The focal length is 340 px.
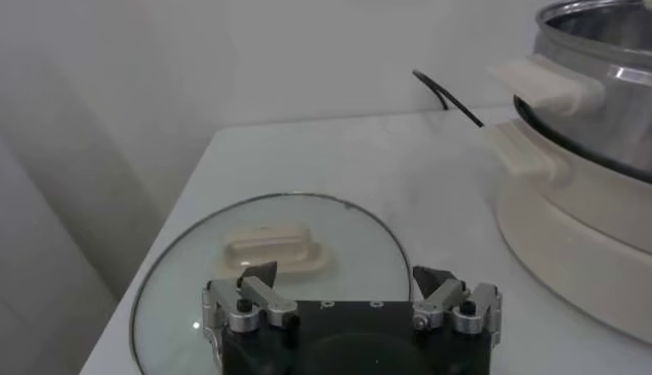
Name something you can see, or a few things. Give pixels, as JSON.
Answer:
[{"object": "glass lid", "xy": [307, 220]}]

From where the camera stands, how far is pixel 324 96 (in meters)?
0.645

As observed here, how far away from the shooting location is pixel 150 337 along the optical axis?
0.314 m

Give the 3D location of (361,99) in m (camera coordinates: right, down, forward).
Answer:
(0.067, -0.169, 0.652)

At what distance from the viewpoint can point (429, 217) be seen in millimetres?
428

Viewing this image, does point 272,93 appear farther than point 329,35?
Yes

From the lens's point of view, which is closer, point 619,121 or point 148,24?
point 619,121

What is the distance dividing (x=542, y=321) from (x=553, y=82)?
0.211 metres

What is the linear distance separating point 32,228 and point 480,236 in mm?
699

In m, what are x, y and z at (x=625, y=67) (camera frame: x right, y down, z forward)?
(0.192, -0.077, 0.214)

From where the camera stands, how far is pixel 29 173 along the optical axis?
71.1 cm

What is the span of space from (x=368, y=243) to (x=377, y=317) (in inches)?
9.59

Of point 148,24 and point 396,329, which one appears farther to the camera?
point 148,24

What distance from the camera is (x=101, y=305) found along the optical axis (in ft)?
2.312

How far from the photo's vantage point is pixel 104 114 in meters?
0.646

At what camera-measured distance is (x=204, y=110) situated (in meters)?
0.650

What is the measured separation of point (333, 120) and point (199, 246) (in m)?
0.369

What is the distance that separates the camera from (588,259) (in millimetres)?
281
